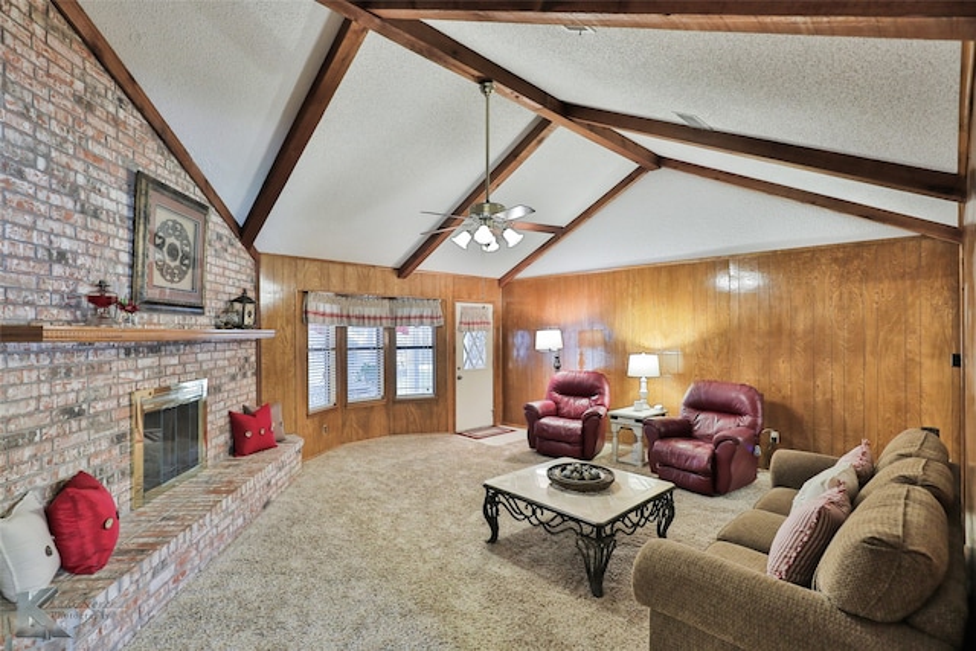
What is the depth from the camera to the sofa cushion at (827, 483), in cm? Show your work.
Opposite edges: (793, 497), (858, 490)
Actual size parallel to the image plane ≈ 31.6 cm
Size in pixels = √((858 - 793)² + (497 - 490)²) = 65 px
Focal length ≈ 470 px
Distance = focal length × actual size / size in pixels = 470 × 31.6 / 65 = 228.5 cm
